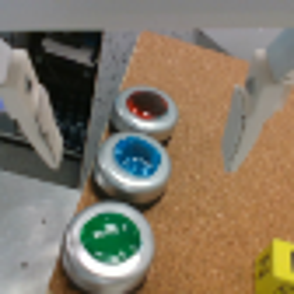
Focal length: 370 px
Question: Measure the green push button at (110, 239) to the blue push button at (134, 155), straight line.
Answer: Approx. 3.3in

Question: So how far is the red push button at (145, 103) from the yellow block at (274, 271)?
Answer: Approx. 7.7in

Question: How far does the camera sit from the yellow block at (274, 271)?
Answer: Approx. 11.1in

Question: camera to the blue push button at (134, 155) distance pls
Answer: Approx. 12.8in

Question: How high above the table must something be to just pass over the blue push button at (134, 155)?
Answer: Approx. 1.7in

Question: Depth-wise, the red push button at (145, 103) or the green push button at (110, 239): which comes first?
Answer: The green push button

